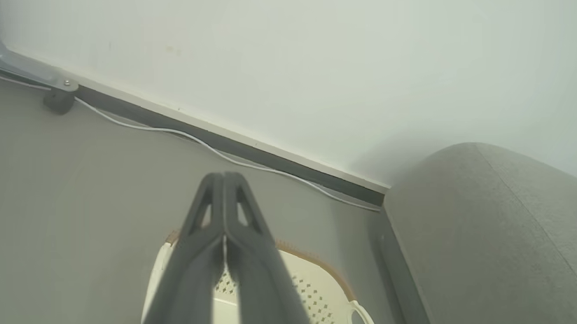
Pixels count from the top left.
In camera coordinates, point <410, 209> has a depth of 76.0cm.
Looking through the camera, point <520, 38> is about 74.3cm away.
Judging by eye, point <136, 113> is 78.9cm from the camera.
From the camera's viewpoint, the farther of point <96, 75> and point <106, 295> is point <96, 75>.
